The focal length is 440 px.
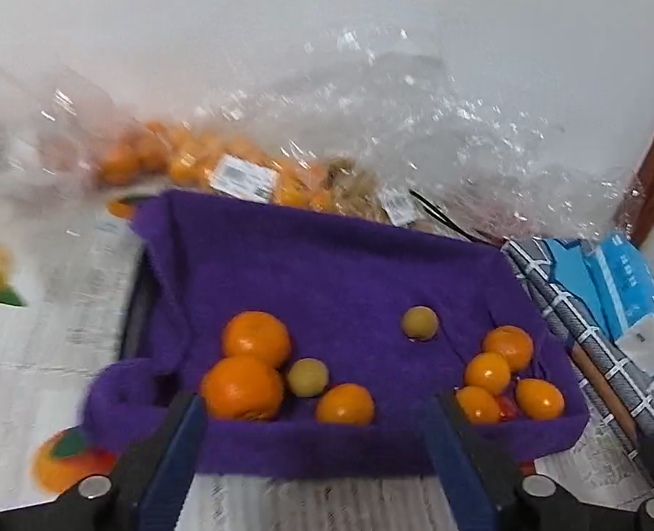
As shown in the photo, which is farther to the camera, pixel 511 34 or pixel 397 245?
pixel 511 34

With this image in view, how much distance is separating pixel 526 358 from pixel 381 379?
12.2 cm

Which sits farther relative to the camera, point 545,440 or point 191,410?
point 545,440

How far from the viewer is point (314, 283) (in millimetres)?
355

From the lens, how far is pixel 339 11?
0.422 metres

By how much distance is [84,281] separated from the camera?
0.287 meters

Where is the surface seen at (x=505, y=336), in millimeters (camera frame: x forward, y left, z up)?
(328, -142, -56)

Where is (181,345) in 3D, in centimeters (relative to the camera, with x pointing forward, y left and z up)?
(26.2, 9.1, -5.0)

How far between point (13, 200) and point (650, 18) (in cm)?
83.0

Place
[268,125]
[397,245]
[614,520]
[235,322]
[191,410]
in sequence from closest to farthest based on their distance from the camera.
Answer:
1. [614,520]
2. [191,410]
3. [235,322]
4. [397,245]
5. [268,125]

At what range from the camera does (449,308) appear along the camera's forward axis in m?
0.371

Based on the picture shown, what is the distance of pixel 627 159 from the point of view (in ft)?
1.962

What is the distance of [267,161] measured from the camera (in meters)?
0.427

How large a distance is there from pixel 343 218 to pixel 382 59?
211mm

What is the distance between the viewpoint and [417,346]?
33.2 centimetres

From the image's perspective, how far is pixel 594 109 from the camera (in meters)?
0.535

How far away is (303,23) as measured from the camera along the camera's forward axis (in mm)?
423

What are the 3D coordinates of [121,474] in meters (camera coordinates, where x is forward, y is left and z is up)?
(0.074, 0.041, -0.042)

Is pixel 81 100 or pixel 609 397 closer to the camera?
pixel 81 100

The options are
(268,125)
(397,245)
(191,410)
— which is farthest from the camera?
(268,125)

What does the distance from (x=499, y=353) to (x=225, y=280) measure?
0.715 feet

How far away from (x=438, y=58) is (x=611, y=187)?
1.224 ft

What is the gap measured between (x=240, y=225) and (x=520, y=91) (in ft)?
1.342
